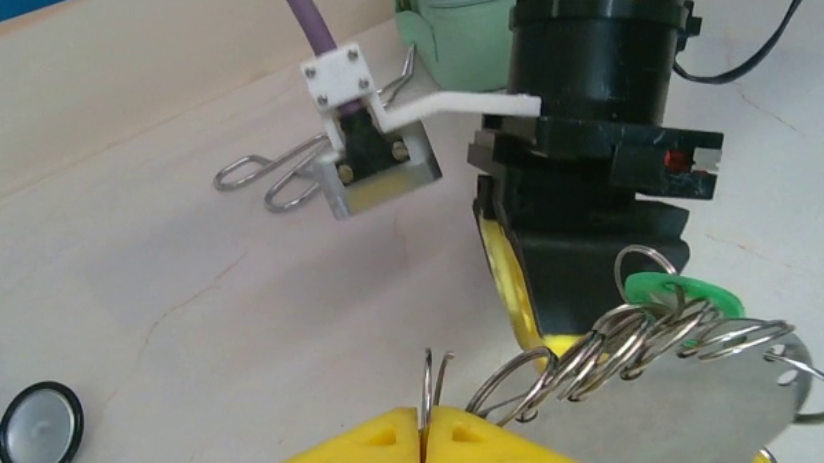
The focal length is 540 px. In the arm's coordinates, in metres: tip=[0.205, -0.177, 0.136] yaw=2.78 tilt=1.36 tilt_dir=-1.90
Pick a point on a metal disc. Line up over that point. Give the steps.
Metal disc: pixel (44, 422)
Going straight down, the gripper lands: below the picture
Gap right in the picture ≈ -0.205 m
Gap up in the picture ≈ 0.097 m
Picture right, in the arm's axes = (cos(yaw), sin(yaw)) = (cos(2.78), sin(2.78)) = (-0.935, 0.354)
Picture up, in the arm's axes = (-sin(yaw), cos(yaw)) = (-0.354, -0.935)
Move = gap right × picture right + gap up × picture up = -0.205 × (-0.935, 0.354) + 0.097 × (-0.354, -0.935) = (0.157, -0.163) m
Target = tip + move = (0.205, -0.177) + (0.157, -0.163) = (0.362, -0.340) m
Length of the move = √(0.157² + (-0.163)²) = 0.226 m
Lined up before moving (within 0.02 m)? 0.226 ≥ 0.02, so no
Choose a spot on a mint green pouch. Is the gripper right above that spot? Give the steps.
Mint green pouch: pixel (457, 30)
Going straight down, the gripper lands: below the picture
Gap right in the picture ≈ 0.022 m
Gap up in the picture ≈ 0.401 m
Picture right, in the arm's axes = (cos(yaw), sin(yaw)) = (cos(2.78), sin(2.78)) = (-0.935, 0.354)
Picture up, in the arm's axes = (-sin(yaw), cos(yaw)) = (-0.354, -0.935)
Move = gap right × picture right + gap up × picture up = 0.022 × (-0.935, 0.354) + 0.401 × (-0.354, -0.935) = (-0.163, -0.367) m
Target = tip + move = (0.205, -0.177) + (-0.163, -0.367) = (0.042, -0.544) m
Length of the move = √((-0.163)² + (-0.367)²) = 0.402 m
Lined up (within 0.02 m)? 0.402 ≥ 0.02, so no
